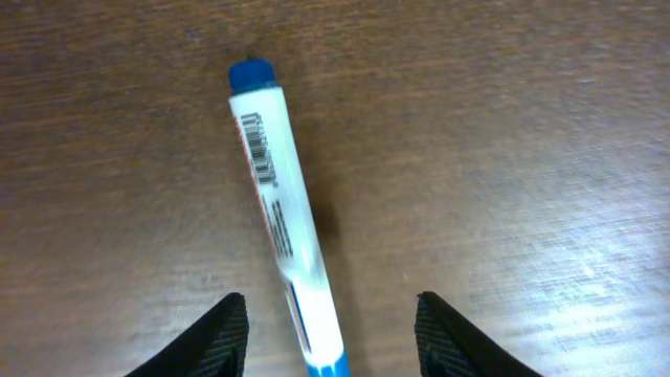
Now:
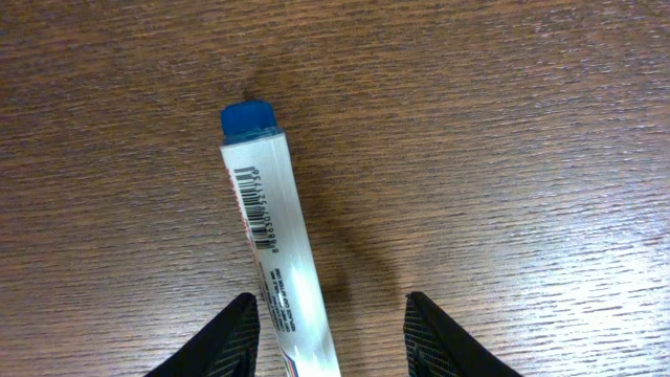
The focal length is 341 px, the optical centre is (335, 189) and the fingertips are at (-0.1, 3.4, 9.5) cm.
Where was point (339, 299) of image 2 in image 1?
[330, 236]
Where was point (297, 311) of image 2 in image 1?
[295, 239]
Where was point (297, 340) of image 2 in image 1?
[295, 263]
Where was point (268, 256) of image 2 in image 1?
[270, 190]
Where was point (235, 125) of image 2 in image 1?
[241, 79]
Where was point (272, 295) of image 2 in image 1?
[273, 225]
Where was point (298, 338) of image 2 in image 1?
[296, 262]
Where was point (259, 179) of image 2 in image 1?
[261, 123]
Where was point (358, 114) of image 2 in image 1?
[344, 74]
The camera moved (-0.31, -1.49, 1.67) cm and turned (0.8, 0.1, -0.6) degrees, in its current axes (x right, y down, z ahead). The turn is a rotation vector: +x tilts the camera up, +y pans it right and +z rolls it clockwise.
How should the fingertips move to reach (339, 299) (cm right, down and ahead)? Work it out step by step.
Match in image 1: (330, 236)
Lens distortion: small
With the camera's turn undone = (330, 236) rotated by (-0.8, -0.1, 0.6) degrees = (329, 241)
Parallax in y = 241 − 299 = -58 px
Pixels from centre = 241 − 189 = 52 px
Depth = (focal length × move down − pixels from centre × move ahead) / parallax = (341 × (-1.49) − 52 × 1.67) / (-58) = (-508.09 − 86.84) / (-58) = -594.93 / (-58) = 10.3 cm
Right of the camera = (x − centre x) × depth / focal length = (339 − 335) × 10.3 / 341 = 0.1 cm
Down from the camera = (y − centre y) × depth / focal length = (299 − 189) × 10.3 / 341 = 3.3 cm
Offset = (right, down, depth) − fingertips = (0.1, 3.3, 10.3) − (-0.1, 3.4, 9.5) = (0.2, -0.1, 0.8) cm
Would closing now pinch that exact spot? maybe
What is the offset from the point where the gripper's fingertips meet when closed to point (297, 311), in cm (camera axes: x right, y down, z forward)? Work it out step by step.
Match in image 1: (295, 239)
Lens distortion: small
With the camera's turn undone = (295, 239) rotated by (-0.8, -0.1, 0.6) degrees = (294, 243)
Parallax in y = 243 − 311 = -68 px
Pixels from centre = 243 − 189 = 54 px
Depth = (focal length × move down − pixels from centre × move ahead) / parallax = (341 × (-1.49) − 54 × 1.67) / (-68) = (-508.09 − 90.18) / (-68) = -598.27 / (-68) = 8.8 cm
Right of the camera = (x − centre x) × depth / focal length = (297 − 335) × 8.8 / 341 = -1.0 cm
Down from the camera = (y − centre y) × depth / focal length = (311 − 189) × 8.8 / 341 = 3.1 cm
Offset = (right, down, depth) − fingertips = (-1.0, 3.1, 8.8) − (-0.1, 3.4, 9.5) = (-0.9, -0.3, -0.7) cm
Would closing now pinch that exact spot? yes
